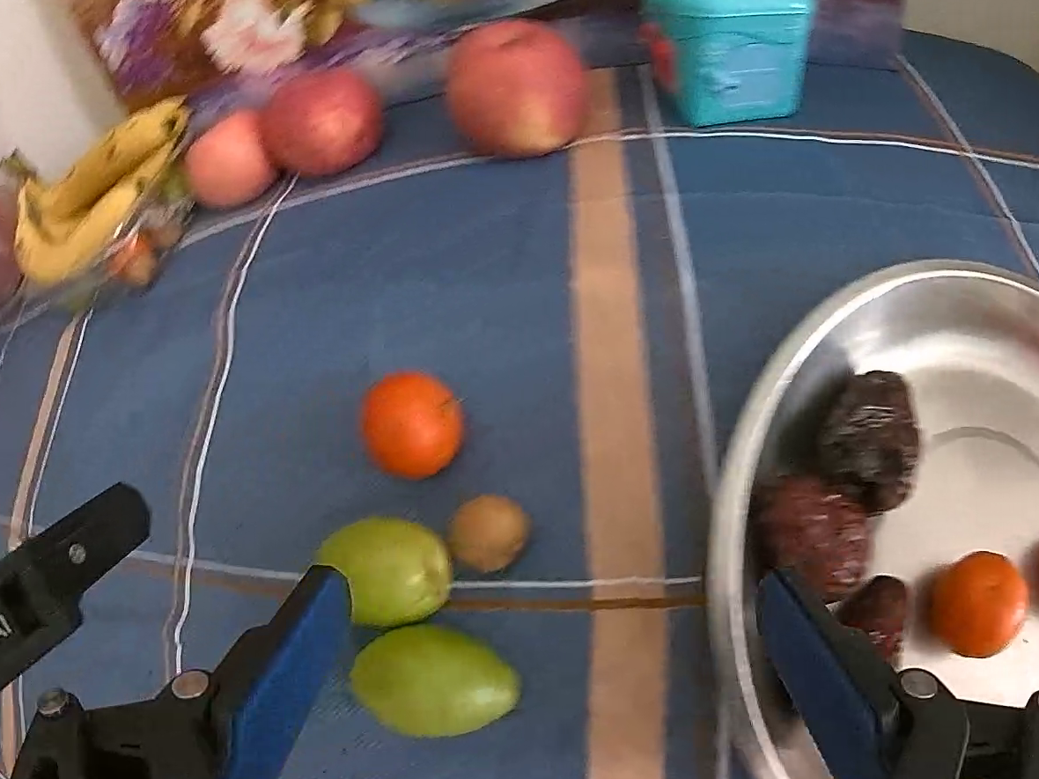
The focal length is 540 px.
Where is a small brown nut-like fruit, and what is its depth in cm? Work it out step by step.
Pixel: (489, 532)
Endpoints: (469, 569), (505, 497)
Apparent size = √((505 − 469)² + (569 − 497)²) = 80 px
Real size ≈ 2.7 cm
Depth = focal length × real size / apparent size = 540 × 2.7 / 80 = 18.2 cm
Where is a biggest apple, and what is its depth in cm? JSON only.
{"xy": [518, 88], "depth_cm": 22.1}
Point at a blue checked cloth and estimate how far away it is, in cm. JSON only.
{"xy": [482, 277], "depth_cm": 23.1}
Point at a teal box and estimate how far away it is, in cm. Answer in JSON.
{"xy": [729, 50], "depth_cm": 20.6}
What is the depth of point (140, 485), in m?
0.235
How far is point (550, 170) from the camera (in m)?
0.253
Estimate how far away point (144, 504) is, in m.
0.130
